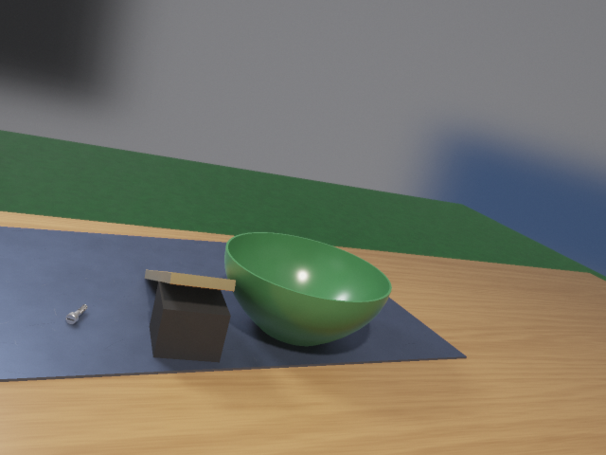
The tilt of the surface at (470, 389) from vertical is 90 deg.
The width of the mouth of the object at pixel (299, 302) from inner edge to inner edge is 19.5 centimetres.
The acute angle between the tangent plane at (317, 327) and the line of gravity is 30 deg.
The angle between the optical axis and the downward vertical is 75 deg.
